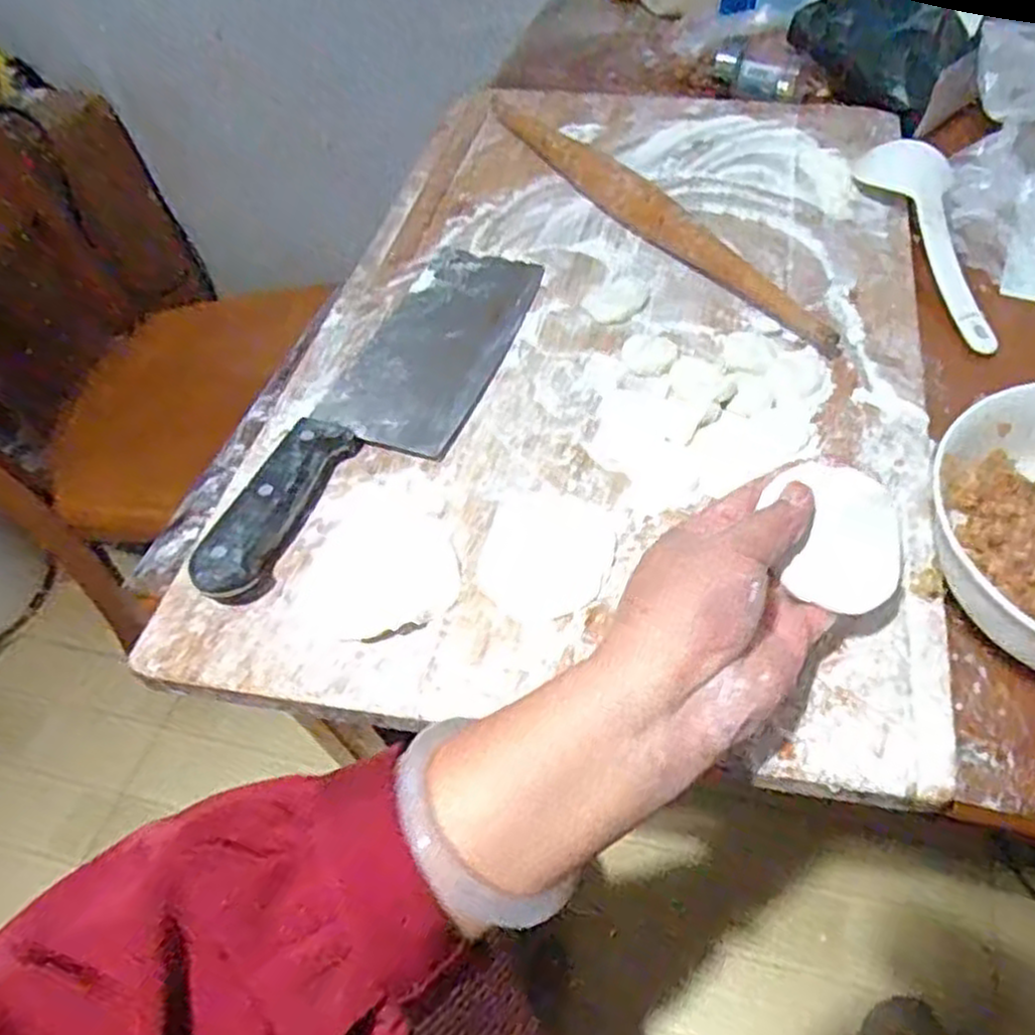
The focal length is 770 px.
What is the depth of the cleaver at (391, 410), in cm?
46.9
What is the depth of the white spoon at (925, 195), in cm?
56.6
